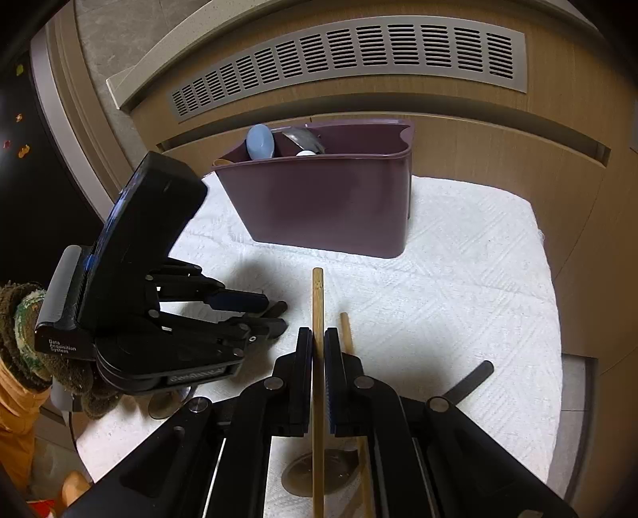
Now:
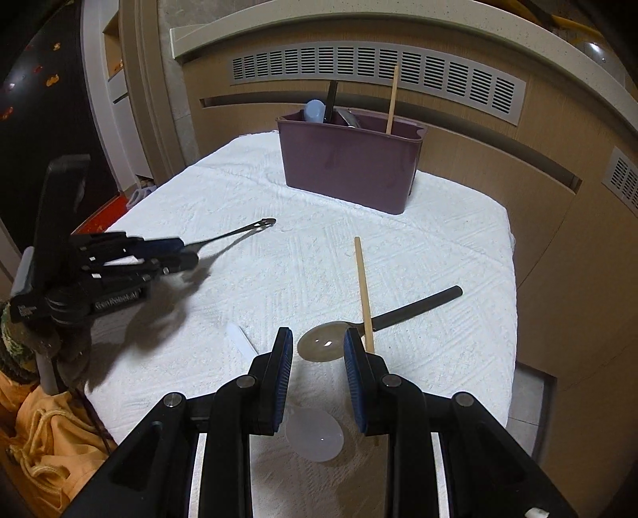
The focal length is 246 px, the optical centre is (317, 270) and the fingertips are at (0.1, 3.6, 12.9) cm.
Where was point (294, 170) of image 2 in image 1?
[254, 222]
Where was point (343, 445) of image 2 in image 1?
out of view
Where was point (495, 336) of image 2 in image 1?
[535, 417]
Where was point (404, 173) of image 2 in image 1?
[392, 199]
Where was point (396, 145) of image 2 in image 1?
[372, 166]
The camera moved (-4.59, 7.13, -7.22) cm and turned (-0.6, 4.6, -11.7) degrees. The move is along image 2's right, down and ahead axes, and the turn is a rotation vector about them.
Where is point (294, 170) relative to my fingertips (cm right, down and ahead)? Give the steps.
Match in image 1: (254, 222)
Lens distortion: small
Without the rotation = (254, 222) rotated by (0.6, -4.6, 11.7) degrees = (244, 204)
Shift in x = 244 - 294 = -50 px
Pixels from centre = 244 - 317 = -73 px
Depth = (focal length × move right - pixels from centre × move ahead) / shift = (246 × (-4.59) - (-73) × (-7.22)) / (-50) = (-1129.14 - 527.06) / (-50) = -1656.2 / (-50) = 33.1 cm
Right of the camera ≈ -3.3 cm
Down from the camera ≈ -14.3 cm
From the fingertips = (right, down, depth) - fingertips = (-3.3, -14.3, 33.1) - (0.1, 3.6, 12.9) = (-3.4, -17.9, 20.2) cm
Between the fingers? no
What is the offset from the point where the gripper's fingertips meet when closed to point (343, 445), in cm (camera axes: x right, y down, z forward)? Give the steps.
Match in image 1: out of view, so can't triangulate
Depth ≈ 12.9 cm
Right of the camera ≈ 1.6 cm
Down from the camera ≈ 11.3 cm
From the fingertips = (right, down, depth) - fingertips = (1.6, 11.3, 12.9) - (0.1, 3.6, 12.9) = (1.5, 7.7, 0.0) cm
Between the fingers? no
